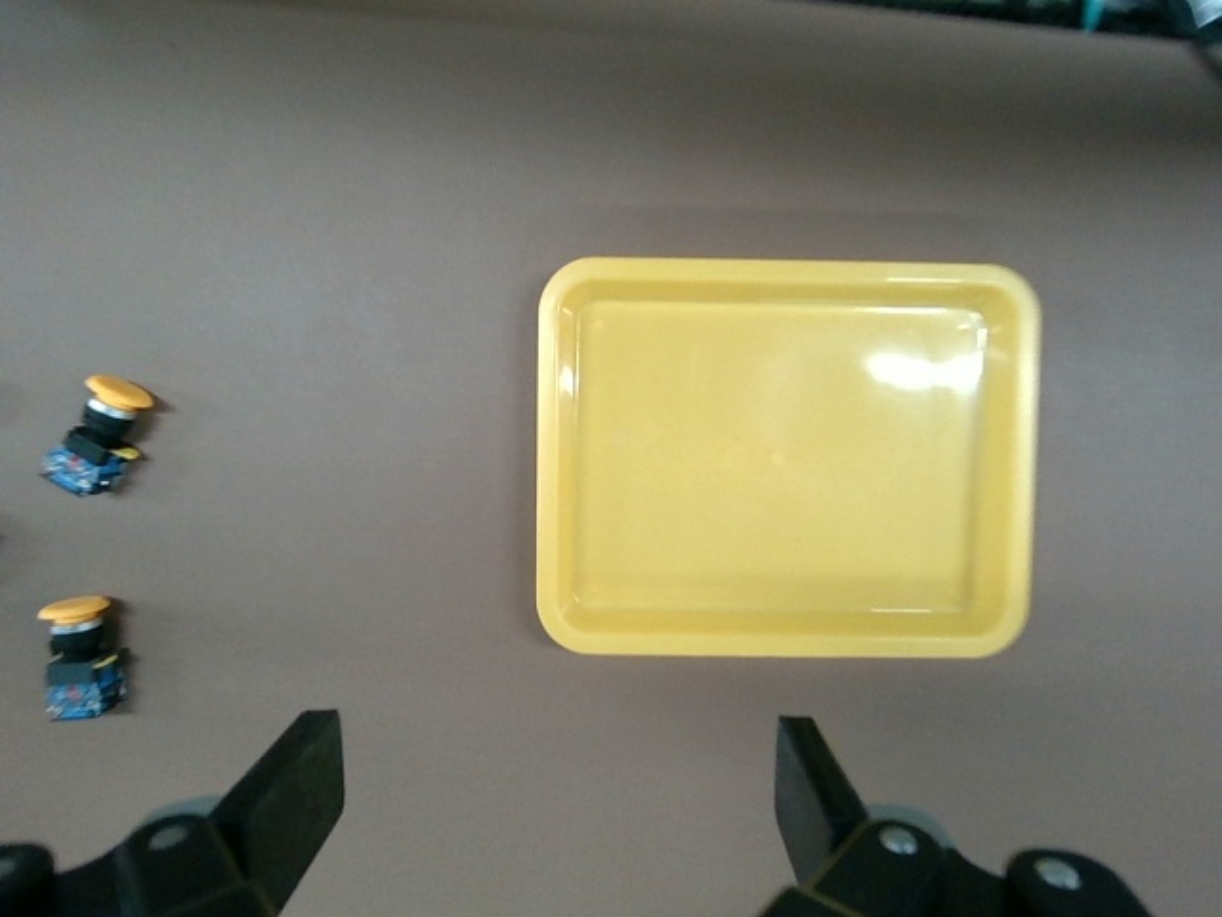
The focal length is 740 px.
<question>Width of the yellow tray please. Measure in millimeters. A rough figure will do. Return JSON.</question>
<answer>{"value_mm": 338}</answer>
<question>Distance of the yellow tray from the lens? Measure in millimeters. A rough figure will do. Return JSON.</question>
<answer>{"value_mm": 491}</answer>
